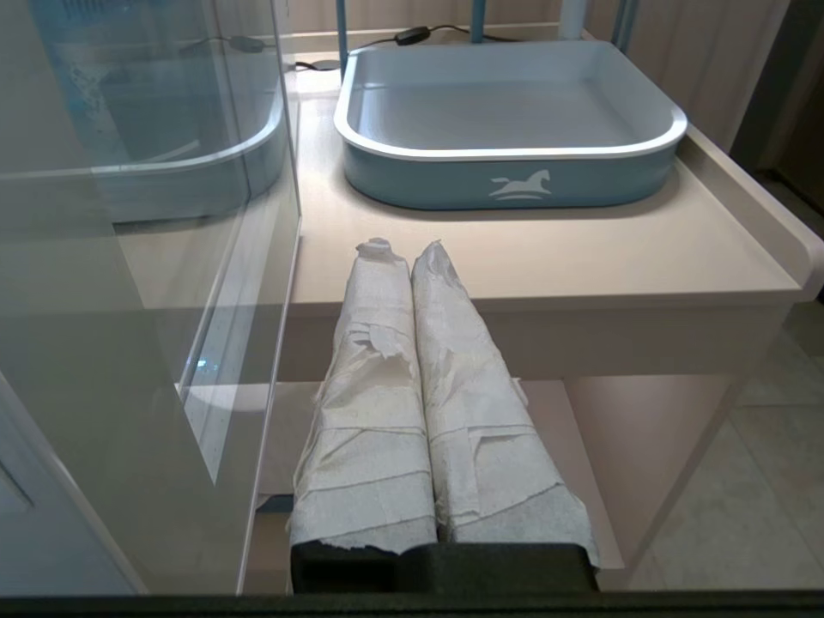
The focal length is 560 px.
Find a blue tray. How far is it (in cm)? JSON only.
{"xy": [512, 175], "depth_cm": 50.9}
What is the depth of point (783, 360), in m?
1.513
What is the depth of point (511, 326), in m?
0.454
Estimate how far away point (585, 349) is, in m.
0.479
